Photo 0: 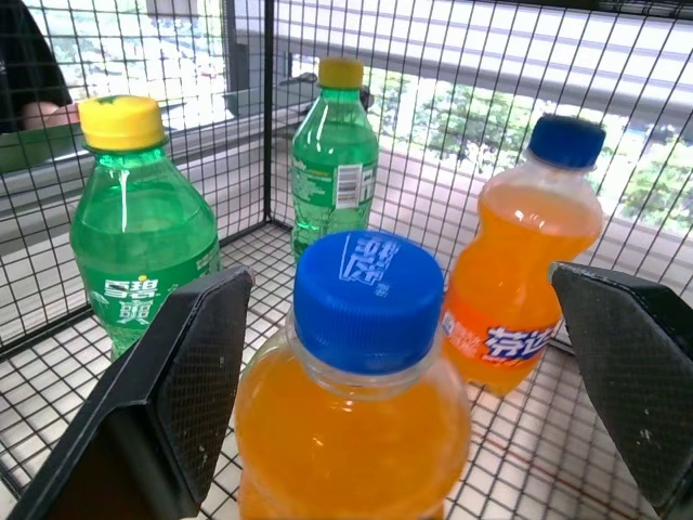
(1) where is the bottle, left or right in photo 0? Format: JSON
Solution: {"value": "left"}
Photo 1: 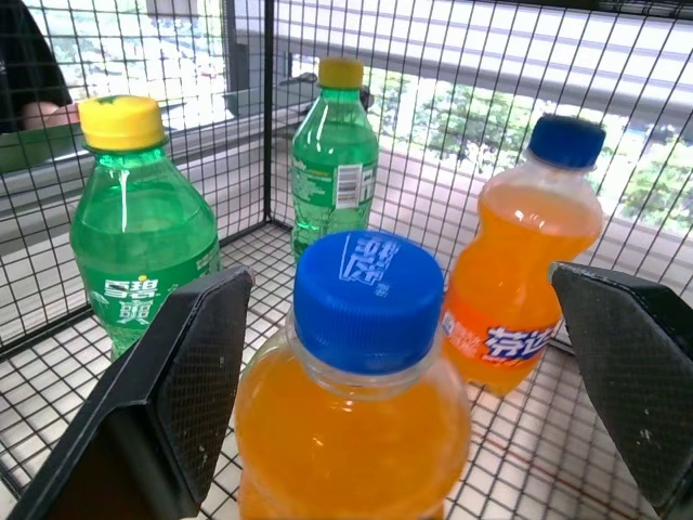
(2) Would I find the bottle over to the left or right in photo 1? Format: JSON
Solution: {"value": "left"}
